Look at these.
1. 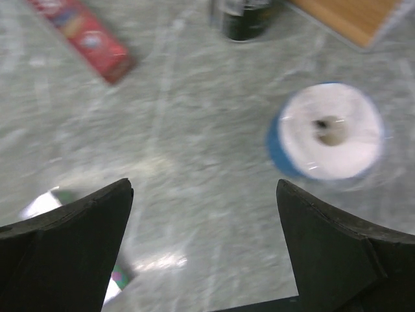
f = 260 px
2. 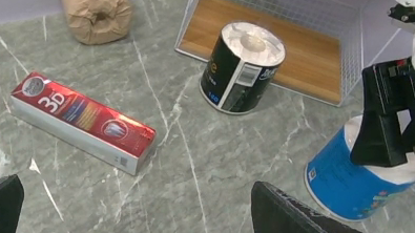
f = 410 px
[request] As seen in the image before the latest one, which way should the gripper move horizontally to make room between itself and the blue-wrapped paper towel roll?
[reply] left
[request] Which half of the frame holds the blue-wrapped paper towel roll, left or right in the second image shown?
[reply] right
